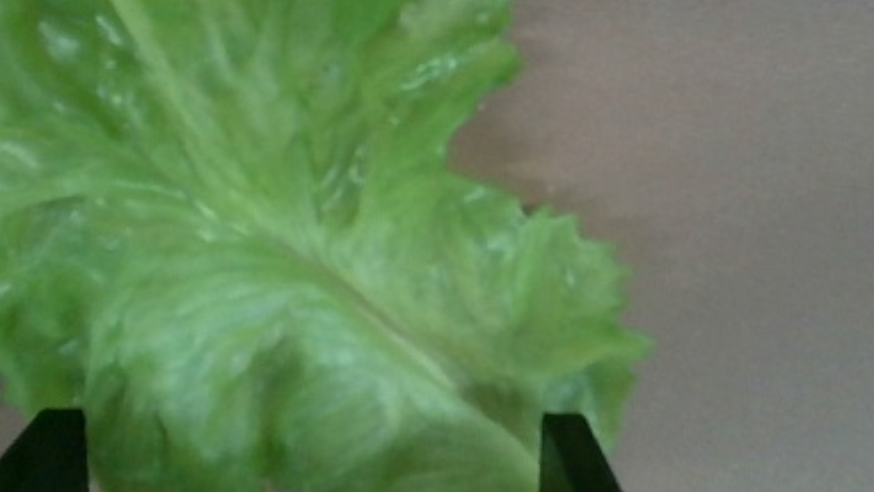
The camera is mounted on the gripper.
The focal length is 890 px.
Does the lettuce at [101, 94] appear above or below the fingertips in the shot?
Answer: Above.
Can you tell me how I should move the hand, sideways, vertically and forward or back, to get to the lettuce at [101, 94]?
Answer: Left: 2.9cm; up: 6.7cm; back: 3.1cm.
